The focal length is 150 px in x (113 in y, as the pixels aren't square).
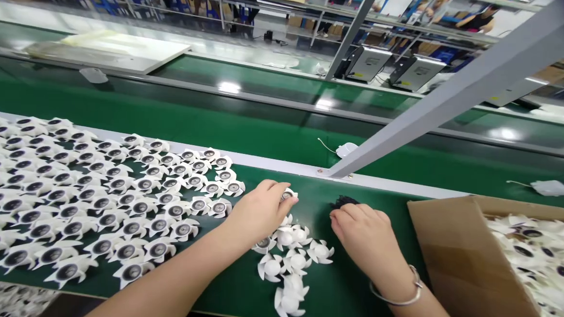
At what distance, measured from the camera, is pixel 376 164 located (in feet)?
4.400

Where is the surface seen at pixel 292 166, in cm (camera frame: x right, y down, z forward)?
(2.2, 2.7, 35.4)

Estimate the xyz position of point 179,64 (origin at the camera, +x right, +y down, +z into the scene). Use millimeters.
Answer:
(-430, -517, 602)

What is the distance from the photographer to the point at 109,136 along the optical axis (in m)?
0.299

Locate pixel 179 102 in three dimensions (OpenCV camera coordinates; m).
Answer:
(-0.363, -0.260, 0.509)

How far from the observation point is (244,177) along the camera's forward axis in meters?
0.328

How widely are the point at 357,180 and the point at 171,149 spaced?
44.3 cm

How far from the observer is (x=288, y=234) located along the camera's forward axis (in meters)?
0.246

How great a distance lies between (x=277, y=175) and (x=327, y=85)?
72.1cm

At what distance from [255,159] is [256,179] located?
0.195ft

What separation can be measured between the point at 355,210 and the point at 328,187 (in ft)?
0.330

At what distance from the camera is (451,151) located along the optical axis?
3.867ft

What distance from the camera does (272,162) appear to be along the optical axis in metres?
0.348

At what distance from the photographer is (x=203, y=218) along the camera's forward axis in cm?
26.1

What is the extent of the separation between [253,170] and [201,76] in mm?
594

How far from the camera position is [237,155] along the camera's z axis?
1.106 feet

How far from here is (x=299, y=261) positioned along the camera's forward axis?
23.8 centimetres
